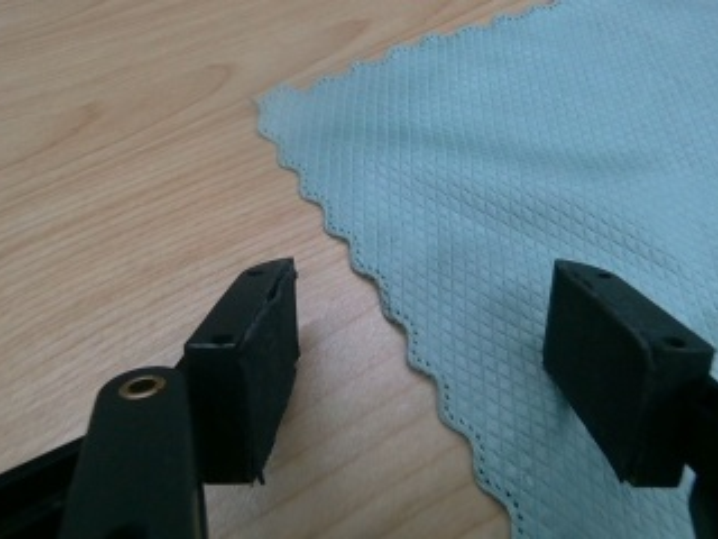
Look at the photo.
**Given the cloth at pixel (593, 144) and point (631, 454), return the one closer to the camera.**
Point (631, 454)

**how far apart the cloth at pixel (593, 144) and point (465, 279)**
6.1 cm

**Along the viewing direction, how far away is point (707, 248)?**
11.8 cm

